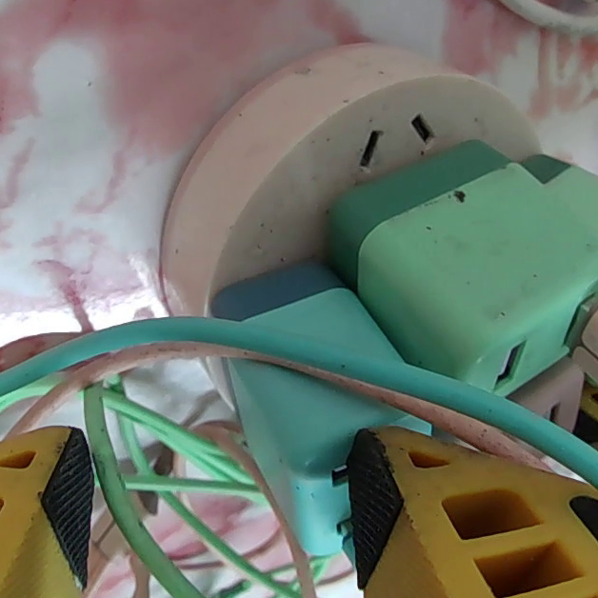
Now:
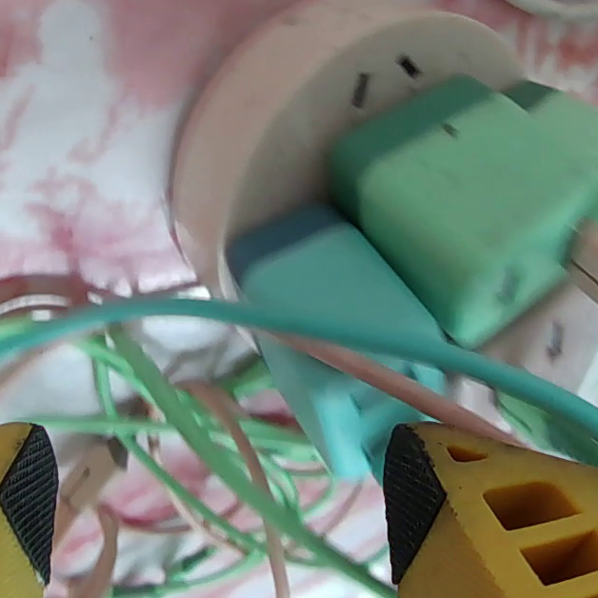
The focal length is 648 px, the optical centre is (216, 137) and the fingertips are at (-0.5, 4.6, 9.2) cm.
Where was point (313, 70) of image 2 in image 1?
[321, 121]
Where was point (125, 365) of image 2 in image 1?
[146, 416]
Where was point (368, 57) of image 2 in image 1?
[380, 113]
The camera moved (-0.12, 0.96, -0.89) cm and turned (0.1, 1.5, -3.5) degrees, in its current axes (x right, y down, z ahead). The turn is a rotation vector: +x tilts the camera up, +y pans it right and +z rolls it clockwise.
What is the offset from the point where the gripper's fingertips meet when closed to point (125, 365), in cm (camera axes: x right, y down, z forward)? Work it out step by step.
Match in image 1: (146, 416)
Lens distortion: too large to triangulate
Estimated depth ≈ 16.5 cm
Right of the camera ≈ -2.5 cm
Down from the camera ≈ 6.1 cm
From the fingertips = (right, down, depth) - fingertips = (-2.5, 6.1, 16.5) - (-0.5, 4.6, 9.2) = (-2.0, 1.5, 7.3) cm
Would the fingertips close on that exact spot? no
